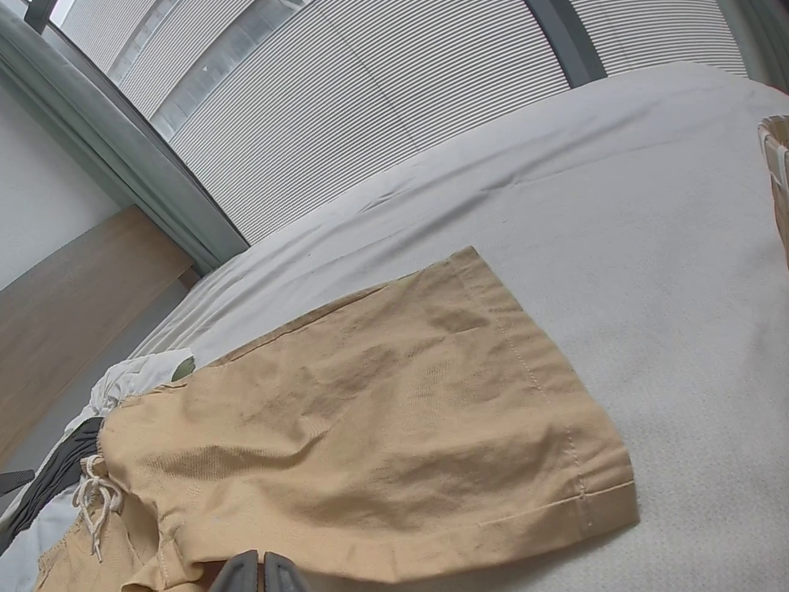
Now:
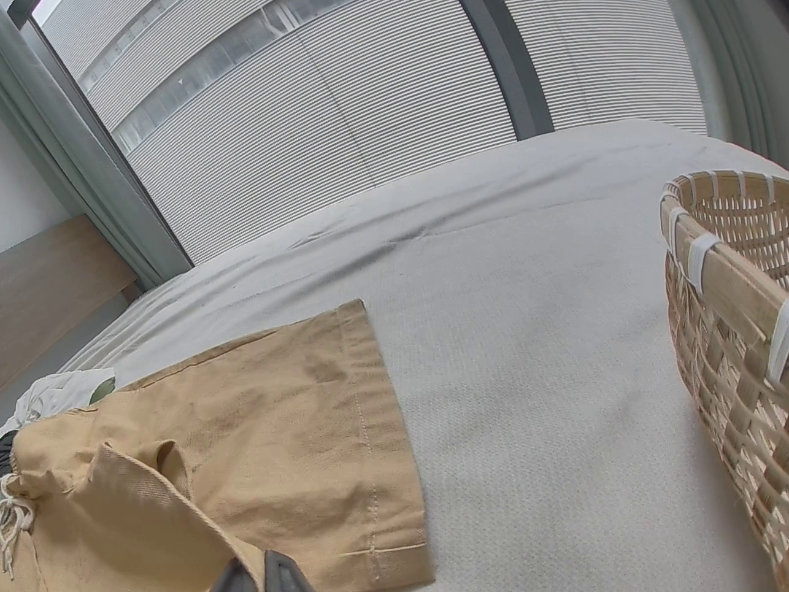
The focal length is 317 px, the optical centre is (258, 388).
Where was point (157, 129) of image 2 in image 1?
[192, 116]
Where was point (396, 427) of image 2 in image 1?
[563, 368]
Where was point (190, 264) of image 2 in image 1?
[246, 244]
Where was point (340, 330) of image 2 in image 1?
[459, 280]
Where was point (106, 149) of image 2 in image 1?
[149, 138]
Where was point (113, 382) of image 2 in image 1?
[192, 361]
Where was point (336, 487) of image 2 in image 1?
[526, 431]
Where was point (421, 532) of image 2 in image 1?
[628, 468]
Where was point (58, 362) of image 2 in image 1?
[126, 350]
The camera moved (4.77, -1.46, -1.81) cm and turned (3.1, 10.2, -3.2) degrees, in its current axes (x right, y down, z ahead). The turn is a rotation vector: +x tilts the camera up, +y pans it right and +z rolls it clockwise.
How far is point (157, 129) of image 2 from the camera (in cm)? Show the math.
Match in image 1: (192, 116)
Lens distortion: too large to triangulate
Depth ≈ 101.8 cm
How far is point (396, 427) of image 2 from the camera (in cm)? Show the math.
Match in image 1: (563, 368)
Lens distortion: too large to triangulate
Depth ≈ 14.8 cm
